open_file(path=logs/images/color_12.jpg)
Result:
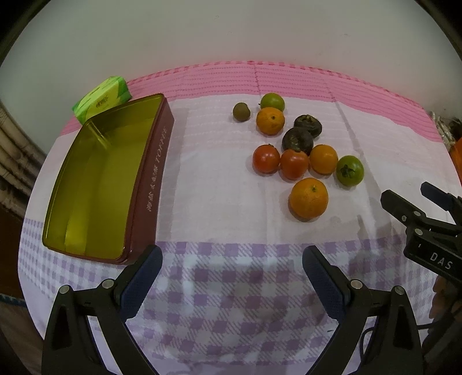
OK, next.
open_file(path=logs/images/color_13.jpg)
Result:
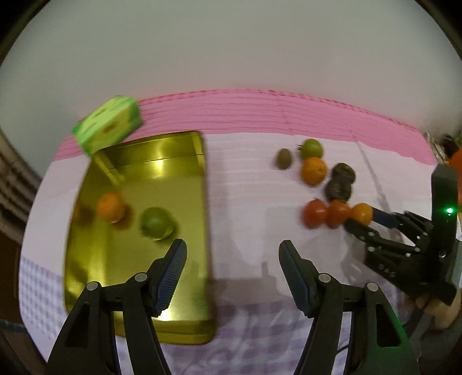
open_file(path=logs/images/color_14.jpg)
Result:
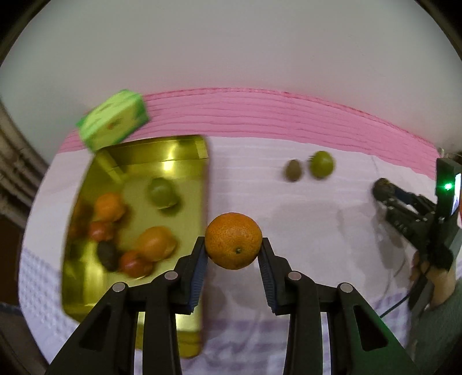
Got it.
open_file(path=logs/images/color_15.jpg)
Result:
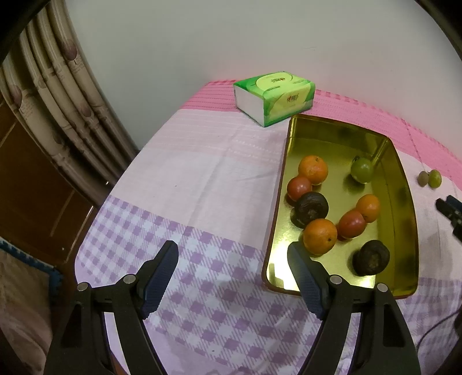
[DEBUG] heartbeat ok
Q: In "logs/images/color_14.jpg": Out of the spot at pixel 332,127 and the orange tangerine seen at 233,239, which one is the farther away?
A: the spot at pixel 332,127
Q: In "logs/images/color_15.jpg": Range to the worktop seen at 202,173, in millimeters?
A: 251 mm
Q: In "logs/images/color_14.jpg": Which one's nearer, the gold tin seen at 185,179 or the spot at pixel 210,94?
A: the gold tin seen at 185,179
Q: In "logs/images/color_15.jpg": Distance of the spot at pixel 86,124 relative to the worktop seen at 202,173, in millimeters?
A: 835 mm
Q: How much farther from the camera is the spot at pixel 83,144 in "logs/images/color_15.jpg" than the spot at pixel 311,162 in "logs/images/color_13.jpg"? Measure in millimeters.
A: 410 mm
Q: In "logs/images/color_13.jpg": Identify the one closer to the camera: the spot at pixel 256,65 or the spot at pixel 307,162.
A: the spot at pixel 307,162
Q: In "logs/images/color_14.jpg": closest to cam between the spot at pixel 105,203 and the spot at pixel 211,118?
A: the spot at pixel 105,203
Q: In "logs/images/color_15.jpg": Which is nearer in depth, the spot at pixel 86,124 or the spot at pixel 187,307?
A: the spot at pixel 187,307
